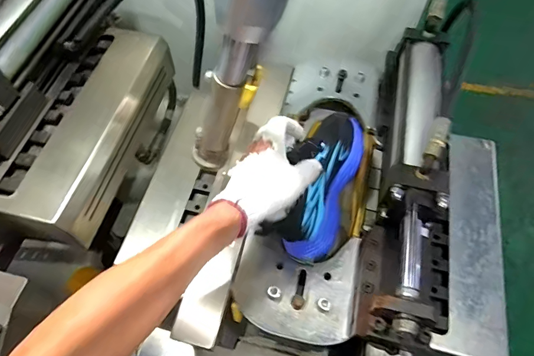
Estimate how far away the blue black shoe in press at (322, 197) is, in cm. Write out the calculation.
Edge pixels: (344, 113), (293, 258)
True size ≈ 20.6 cm
Apparent size = sqrt((344 - 293)^2 + (258 - 113)^2) = 154 px
Focal length ≈ 380 px
Depth = focal length * true size / apparent size = 380 * 20.6 / 154 = 50.8 cm
